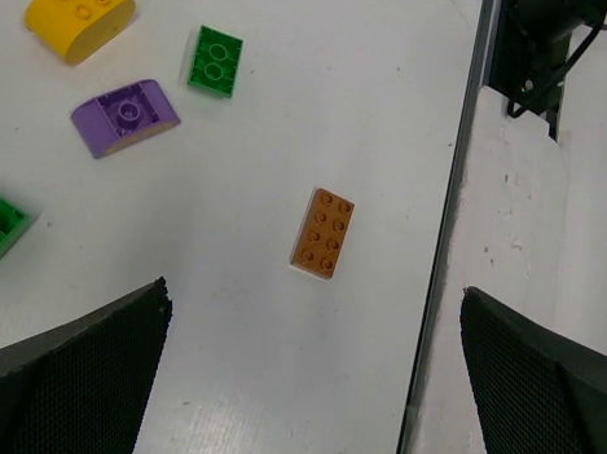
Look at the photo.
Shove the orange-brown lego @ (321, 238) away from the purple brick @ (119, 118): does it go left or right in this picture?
right

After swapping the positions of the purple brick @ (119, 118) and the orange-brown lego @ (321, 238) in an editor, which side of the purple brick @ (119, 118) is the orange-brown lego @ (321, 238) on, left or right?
left

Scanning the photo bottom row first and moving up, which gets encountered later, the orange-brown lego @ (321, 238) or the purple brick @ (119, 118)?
the purple brick

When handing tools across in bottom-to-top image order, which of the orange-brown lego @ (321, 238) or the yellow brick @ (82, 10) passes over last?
the yellow brick

